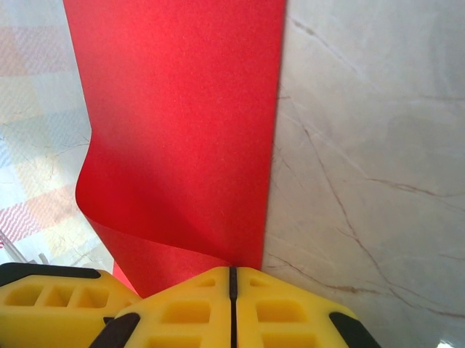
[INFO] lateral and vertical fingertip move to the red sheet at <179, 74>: 1.6 centimetres left, 6.2 centimetres up
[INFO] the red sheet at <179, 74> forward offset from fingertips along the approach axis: 1.8 centimetres
